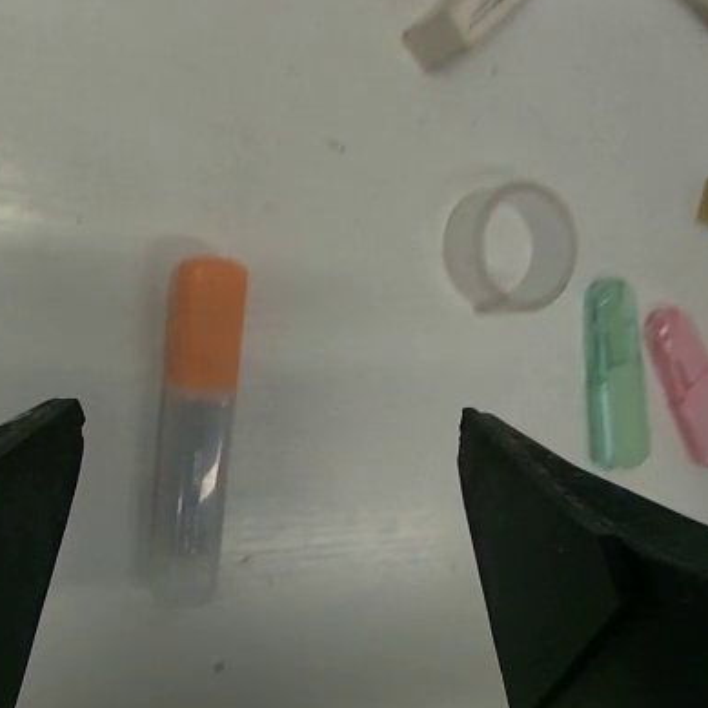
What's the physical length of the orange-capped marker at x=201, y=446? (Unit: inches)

4.8 inches

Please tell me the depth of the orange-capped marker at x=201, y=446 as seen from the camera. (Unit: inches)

9.8 inches

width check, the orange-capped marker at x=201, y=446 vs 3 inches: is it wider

No

